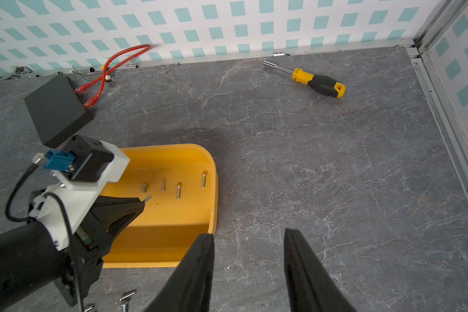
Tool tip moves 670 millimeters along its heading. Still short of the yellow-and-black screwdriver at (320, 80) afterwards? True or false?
False
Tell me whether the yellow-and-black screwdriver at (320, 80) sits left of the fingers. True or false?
False
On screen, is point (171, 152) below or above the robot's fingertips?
Above
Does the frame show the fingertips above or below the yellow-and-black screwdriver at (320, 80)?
Below
